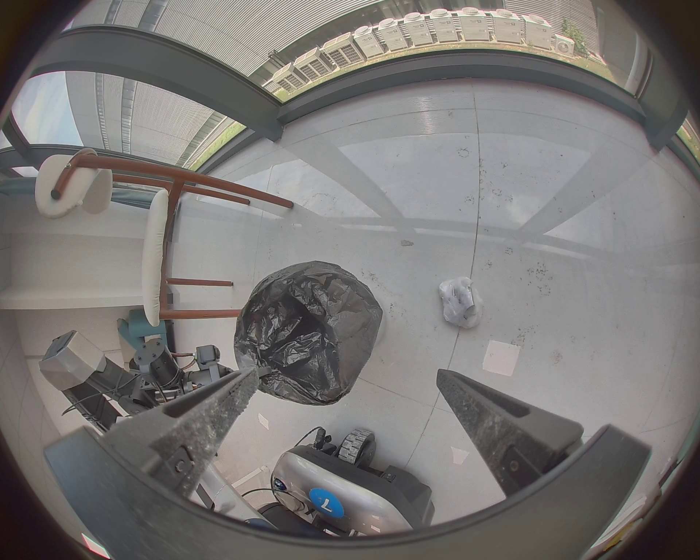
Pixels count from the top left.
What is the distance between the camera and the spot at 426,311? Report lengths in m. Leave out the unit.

0.424

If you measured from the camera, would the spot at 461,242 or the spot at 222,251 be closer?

spot at 461,242

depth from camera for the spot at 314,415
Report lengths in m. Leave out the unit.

0.618

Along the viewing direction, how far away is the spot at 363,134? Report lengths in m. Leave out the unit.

0.505

